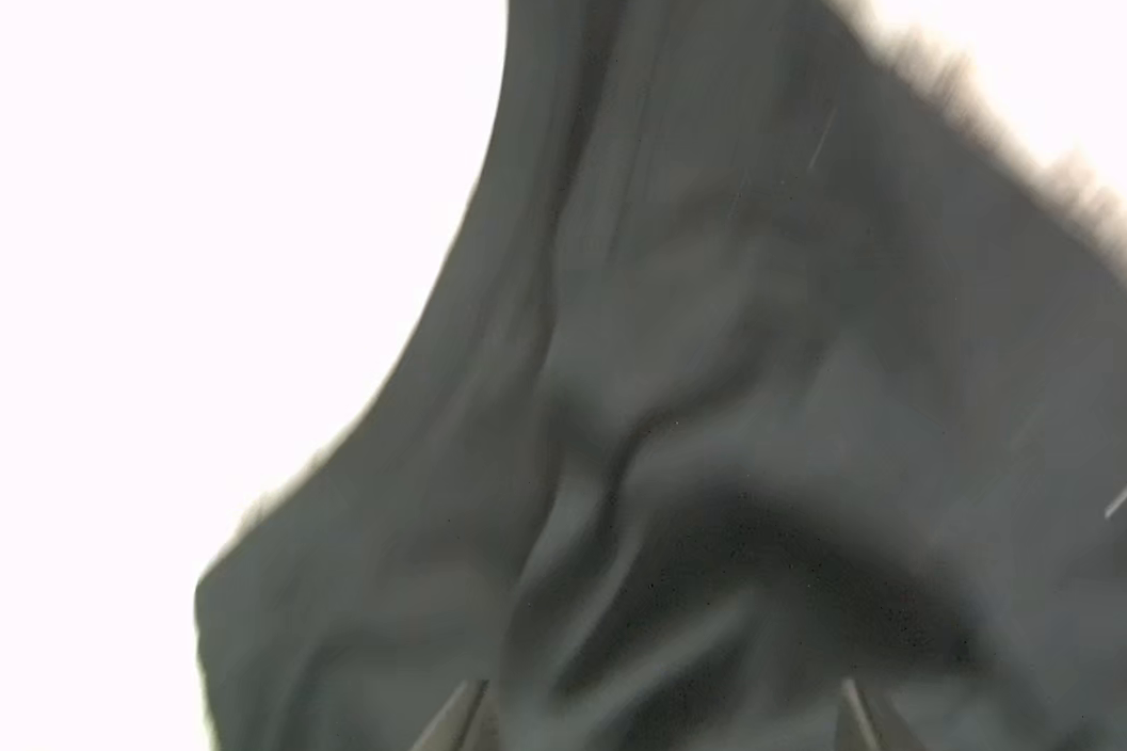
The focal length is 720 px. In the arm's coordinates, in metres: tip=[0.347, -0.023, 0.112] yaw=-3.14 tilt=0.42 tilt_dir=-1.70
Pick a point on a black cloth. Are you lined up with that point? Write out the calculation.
Black cloth: pixel (781, 404)
Going straight down, the gripper lands at: (635, 478)
Gap right in the picture ≈ 0.041 m
Gap up in the picture ≈ 0.019 m
Picture right, in the arm's axes = (cos(yaw), sin(yaw)) = (cos(-3.14), sin(-3.14)) = (-1.000, -0.002)
Picture up, in the arm's axes = (-sin(yaw), cos(yaw)) = (0.002, -1.000)
Move = gap right · picture right + gap up · picture up = 0.041 · (-1.000, -0.002) + 0.019 · (0.002, -1.000) = (-0.041, -0.019) m
New position = tip + move = (0.347, -0.023) + (-0.041, -0.019) = (0.306, -0.042) m
Length of the move = √((-0.041)² + (-0.019)²) = 0.045 m
Lined up (within 0.02 m)? 0.045 ≥ 0.02, so no
